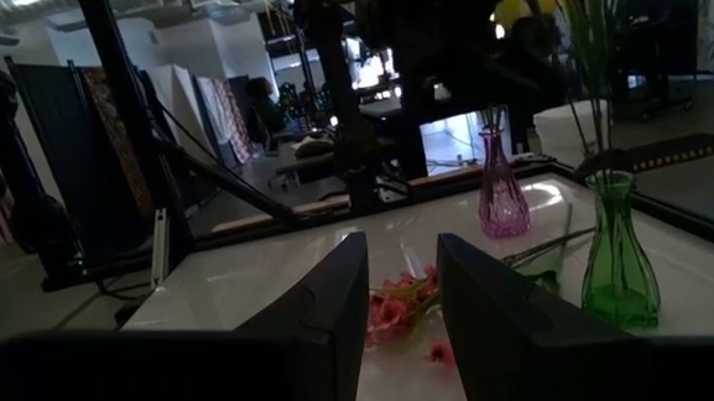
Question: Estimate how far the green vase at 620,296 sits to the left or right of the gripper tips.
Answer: Right by 8.1 in.

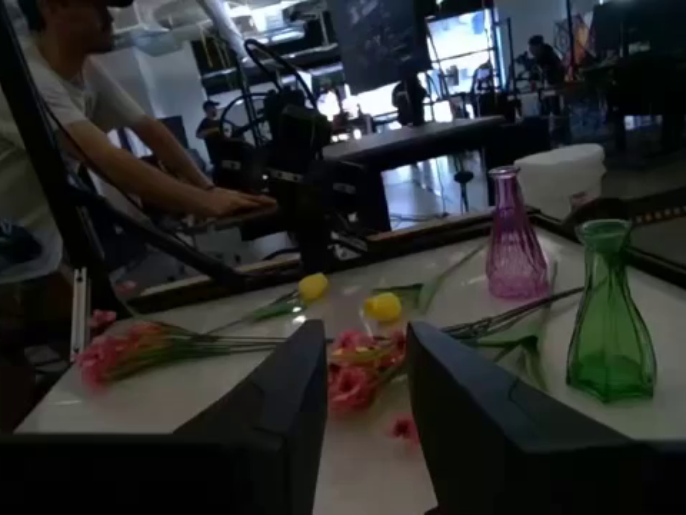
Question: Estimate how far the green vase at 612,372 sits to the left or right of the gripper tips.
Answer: Right by 8.0 in.

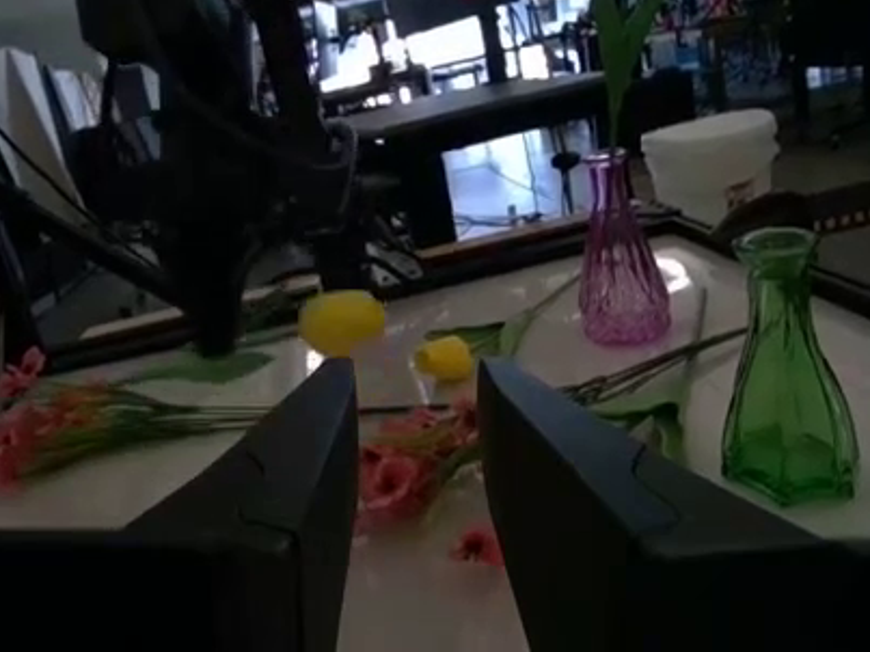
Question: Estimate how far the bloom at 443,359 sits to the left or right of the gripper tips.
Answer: Right by 2.3 in.

